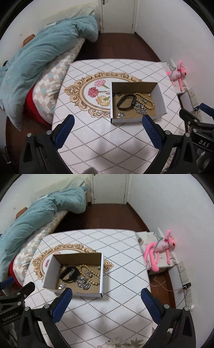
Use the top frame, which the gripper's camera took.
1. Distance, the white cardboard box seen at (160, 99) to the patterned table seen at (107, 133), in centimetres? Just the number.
21.8
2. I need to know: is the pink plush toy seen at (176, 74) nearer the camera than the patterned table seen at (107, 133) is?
No.
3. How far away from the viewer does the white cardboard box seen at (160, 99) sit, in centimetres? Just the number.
24.8
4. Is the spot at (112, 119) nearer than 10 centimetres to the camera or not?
No.
